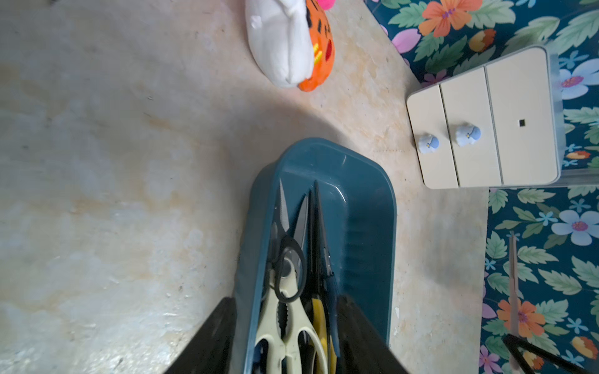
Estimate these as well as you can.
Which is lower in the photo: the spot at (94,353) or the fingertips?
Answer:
The spot at (94,353).
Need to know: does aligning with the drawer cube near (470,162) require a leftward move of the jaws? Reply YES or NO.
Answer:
NO.
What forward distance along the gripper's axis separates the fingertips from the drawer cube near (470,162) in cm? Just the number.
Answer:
26.3
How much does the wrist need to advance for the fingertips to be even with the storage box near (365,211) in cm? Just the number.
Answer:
15.3
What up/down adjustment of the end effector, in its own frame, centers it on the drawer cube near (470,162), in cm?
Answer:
down by 3.3
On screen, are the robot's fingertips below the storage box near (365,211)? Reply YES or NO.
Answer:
YES.
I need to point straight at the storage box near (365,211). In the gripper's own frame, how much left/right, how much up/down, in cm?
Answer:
right by 9.2; down by 5.1
